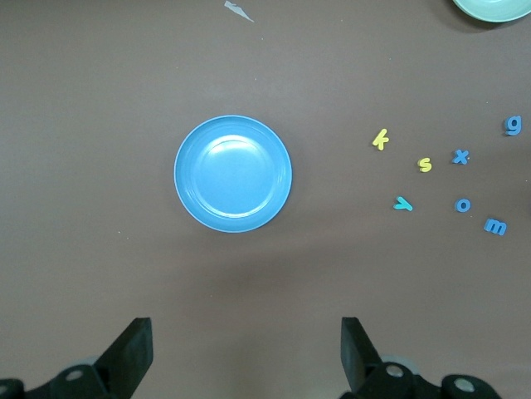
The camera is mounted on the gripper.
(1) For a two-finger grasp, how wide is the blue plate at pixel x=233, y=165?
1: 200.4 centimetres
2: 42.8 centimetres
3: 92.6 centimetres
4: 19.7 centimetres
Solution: 4
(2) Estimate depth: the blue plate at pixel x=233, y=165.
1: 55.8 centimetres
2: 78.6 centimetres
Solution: 1
